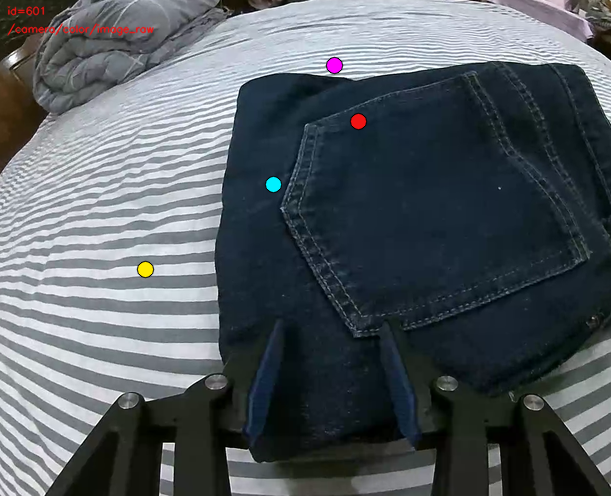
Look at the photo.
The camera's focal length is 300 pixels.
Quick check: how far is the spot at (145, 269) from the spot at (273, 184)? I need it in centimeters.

10.5 cm

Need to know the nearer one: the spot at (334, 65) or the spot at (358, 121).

The spot at (358, 121)

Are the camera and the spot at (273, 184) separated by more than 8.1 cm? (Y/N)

Y

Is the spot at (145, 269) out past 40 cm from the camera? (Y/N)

N

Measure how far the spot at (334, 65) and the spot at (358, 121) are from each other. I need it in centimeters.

22.8 cm

